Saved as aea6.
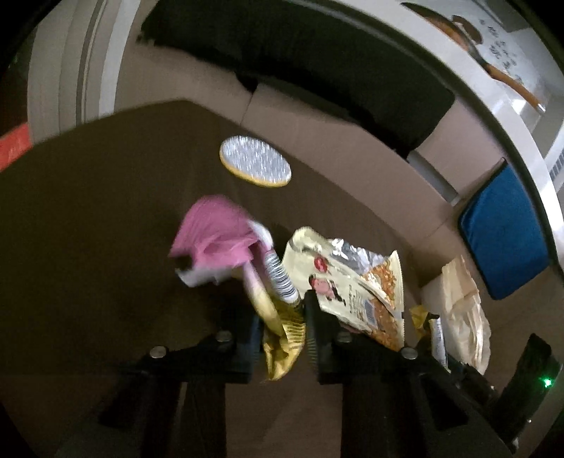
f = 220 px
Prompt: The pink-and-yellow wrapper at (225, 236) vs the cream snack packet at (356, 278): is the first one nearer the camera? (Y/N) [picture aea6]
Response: Y

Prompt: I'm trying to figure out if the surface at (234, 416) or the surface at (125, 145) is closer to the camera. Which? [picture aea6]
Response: the surface at (234, 416)

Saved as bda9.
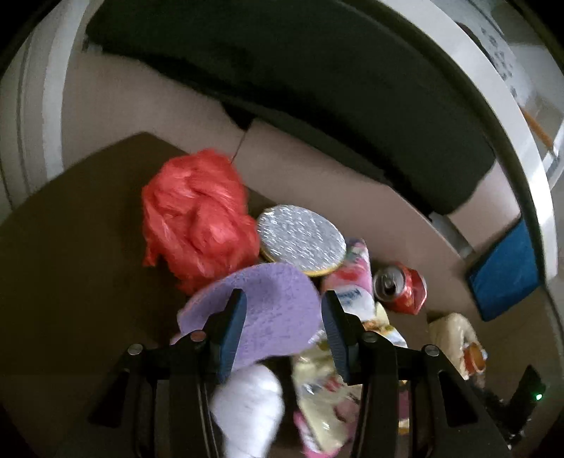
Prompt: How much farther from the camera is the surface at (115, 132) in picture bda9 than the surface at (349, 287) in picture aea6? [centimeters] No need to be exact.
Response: 7 cm

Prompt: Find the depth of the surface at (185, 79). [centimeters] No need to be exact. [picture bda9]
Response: 18 cm

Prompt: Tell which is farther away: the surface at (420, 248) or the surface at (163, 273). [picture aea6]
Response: the surface at (420, 248)

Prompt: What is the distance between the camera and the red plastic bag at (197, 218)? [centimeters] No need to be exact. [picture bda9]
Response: 13 cm

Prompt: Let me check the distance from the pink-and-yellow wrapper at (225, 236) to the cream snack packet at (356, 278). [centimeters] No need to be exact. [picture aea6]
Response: 16 cm

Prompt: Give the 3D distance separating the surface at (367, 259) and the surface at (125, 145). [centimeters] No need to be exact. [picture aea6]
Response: 32 cm

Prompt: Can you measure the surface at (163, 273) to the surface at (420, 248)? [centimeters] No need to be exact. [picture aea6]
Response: 45 cm

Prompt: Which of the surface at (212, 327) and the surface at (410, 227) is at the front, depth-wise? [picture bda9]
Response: the surface at (212, 327)

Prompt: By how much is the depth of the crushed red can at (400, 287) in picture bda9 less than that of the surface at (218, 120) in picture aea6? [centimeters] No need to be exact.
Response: 10 cm

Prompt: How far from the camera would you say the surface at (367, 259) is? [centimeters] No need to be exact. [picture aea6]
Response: 23 cm

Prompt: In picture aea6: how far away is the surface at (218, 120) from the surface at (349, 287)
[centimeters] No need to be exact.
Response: 36 cm

